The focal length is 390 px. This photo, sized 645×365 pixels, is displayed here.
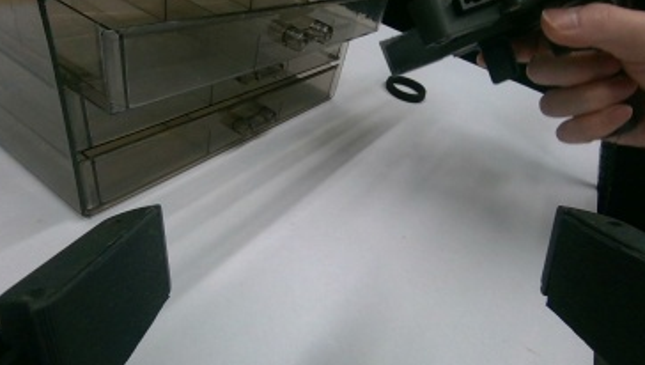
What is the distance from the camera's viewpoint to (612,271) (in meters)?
0.067

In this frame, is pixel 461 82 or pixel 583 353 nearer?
pixel 583 353

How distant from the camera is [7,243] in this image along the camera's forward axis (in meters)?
0.170

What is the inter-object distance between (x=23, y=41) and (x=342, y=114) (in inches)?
9.21

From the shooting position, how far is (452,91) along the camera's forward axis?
45.0 cm

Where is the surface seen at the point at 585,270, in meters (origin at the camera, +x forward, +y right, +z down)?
(0.073, 0.050, 0.017)

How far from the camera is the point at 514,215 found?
29.0cm

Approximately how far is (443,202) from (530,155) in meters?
0.156

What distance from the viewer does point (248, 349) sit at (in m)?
0.161

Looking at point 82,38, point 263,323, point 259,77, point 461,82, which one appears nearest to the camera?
point 82,38

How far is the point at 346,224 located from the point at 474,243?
0.288 feet

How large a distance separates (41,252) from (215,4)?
0.468ft

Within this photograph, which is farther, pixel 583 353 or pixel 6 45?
pixel 583 353

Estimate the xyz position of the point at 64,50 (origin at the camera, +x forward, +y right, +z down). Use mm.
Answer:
(143, -96, -49)

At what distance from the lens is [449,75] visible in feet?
1.594

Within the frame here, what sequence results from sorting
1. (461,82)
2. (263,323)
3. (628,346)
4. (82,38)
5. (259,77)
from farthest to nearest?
(461,82) > (259,77) > (263,323) > (82,38) > (628,346)

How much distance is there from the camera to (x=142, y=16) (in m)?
0.164

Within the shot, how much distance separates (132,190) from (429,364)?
0.175m

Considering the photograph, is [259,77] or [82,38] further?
[259,77]

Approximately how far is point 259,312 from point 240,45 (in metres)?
0.129

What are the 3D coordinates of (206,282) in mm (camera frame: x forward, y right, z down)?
(180, -55, 47)

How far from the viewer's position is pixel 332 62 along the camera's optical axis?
0.325m

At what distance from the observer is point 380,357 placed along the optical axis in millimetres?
174
